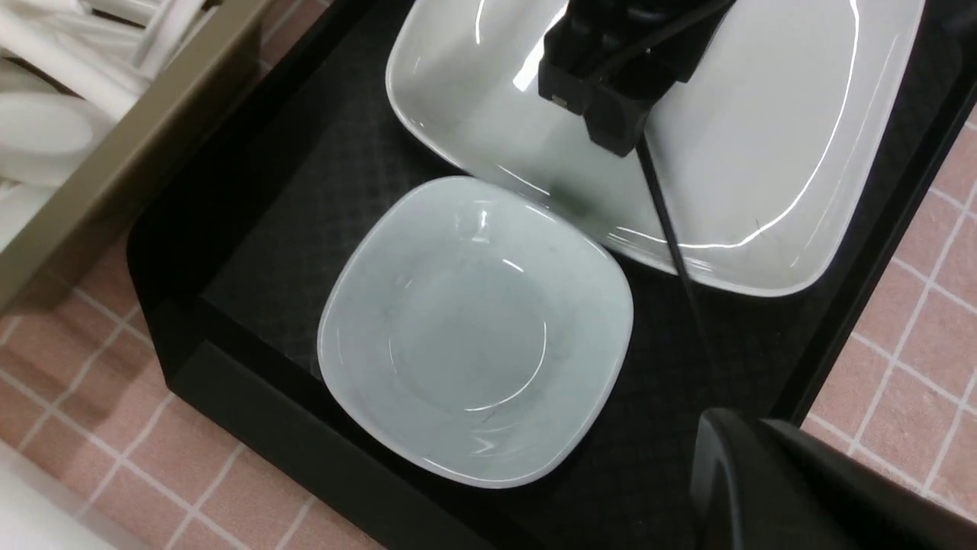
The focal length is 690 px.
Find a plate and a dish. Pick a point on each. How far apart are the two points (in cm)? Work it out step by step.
Plate: at (764, 176), depth: about 35.6 cm
Dish: at (473, 337), depth: about 32.5 cm
Difference across the image: about 17.0 cm
Depth difference = 35.6 - 32.5 = 3.1 cm
Straight-line distance = sqrt(difference across the image^2 + depth difference^2) = sqrt(17.0^2 + 3.1^2) = 17.3 cm
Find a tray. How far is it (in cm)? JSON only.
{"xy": [253, 253], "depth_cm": 33.2}
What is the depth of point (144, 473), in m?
0.31
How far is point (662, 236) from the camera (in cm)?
34.4
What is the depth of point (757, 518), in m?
0.08
